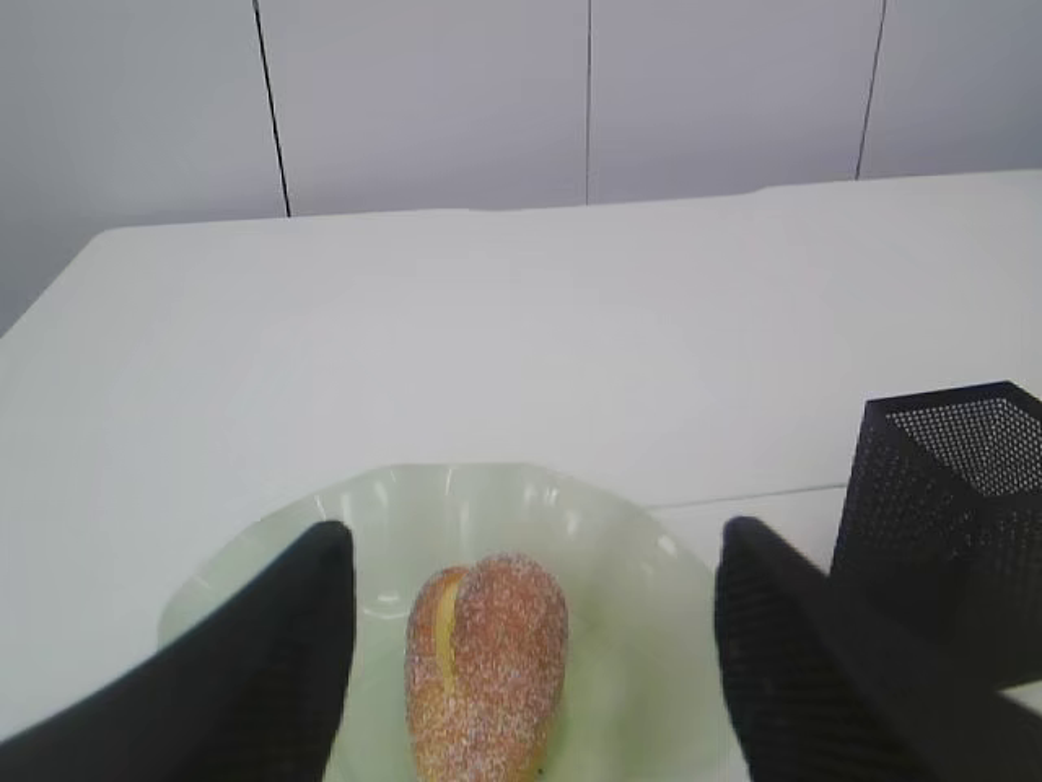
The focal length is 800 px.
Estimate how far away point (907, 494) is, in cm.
31.7
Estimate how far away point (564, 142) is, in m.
1.016
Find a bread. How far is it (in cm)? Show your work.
Pixel: (485, 642)
Edge pixels: (406, 667), (564, 667)
Size in the image = 564 - 406 = 158 px
True size ≈ 5.7 cm
Depth = focal length * true size / size in the image = 800 * 5.7 / 158 = 28.9 cm
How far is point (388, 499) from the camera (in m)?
0.389
